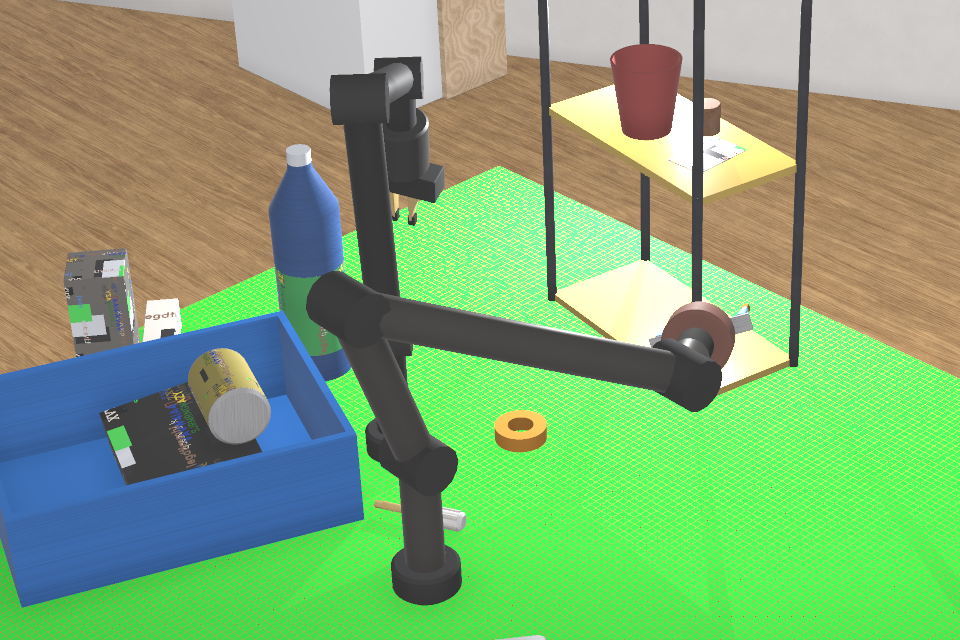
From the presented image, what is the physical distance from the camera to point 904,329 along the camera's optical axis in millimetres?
4380

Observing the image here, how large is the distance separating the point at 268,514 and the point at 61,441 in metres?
0.345

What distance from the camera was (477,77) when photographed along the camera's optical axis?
5.465 m

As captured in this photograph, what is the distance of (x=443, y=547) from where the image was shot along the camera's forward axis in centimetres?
232.3

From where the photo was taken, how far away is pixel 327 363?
271.7 centimetres

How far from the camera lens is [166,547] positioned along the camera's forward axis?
7.839ft

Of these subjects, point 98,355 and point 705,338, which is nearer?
point 705,338

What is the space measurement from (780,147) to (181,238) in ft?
4.743

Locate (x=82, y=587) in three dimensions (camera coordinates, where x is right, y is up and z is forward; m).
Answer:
(-0.444, -0.299, 2.374)

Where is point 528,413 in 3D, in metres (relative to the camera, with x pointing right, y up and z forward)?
(0.060, -0.115, 2.610)

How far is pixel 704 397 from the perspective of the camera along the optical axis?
2247 millimetres

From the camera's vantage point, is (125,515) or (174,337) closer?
(125,515)

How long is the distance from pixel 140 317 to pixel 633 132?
2146 mm

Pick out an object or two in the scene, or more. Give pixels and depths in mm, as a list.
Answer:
- can [229, 396]: 2432 mm
- cup [646, 89]: 2589 mm

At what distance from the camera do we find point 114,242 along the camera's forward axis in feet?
15.926

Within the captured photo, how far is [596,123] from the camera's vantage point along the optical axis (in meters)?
2.682

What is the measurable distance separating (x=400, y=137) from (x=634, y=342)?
1.325 ft
